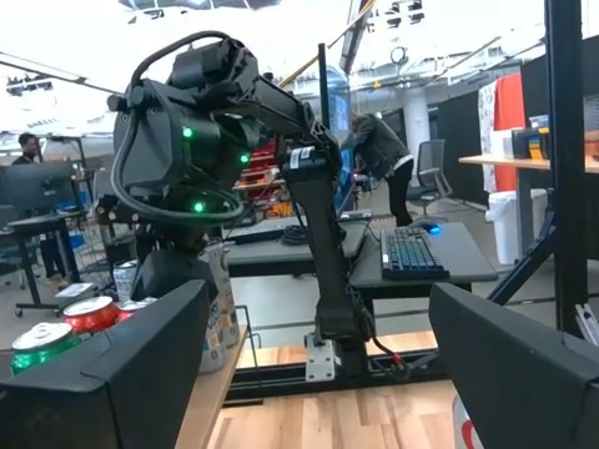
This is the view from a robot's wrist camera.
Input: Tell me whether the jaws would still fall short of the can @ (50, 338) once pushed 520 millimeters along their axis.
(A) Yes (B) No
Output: B
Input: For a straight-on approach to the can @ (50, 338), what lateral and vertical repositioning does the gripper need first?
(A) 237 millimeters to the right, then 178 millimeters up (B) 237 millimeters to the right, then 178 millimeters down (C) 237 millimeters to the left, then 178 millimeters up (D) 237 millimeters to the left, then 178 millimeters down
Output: D
